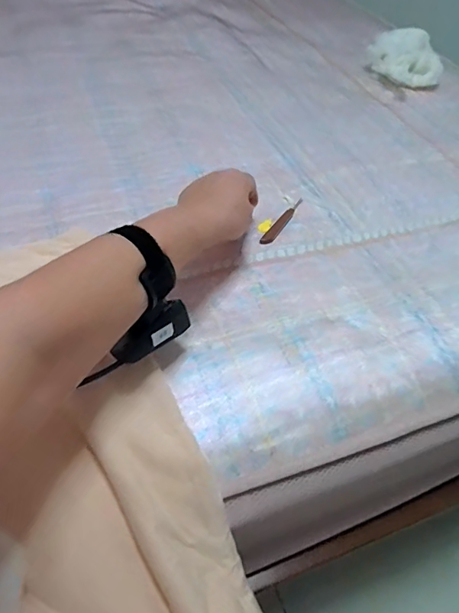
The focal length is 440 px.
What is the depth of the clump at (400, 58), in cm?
85.7
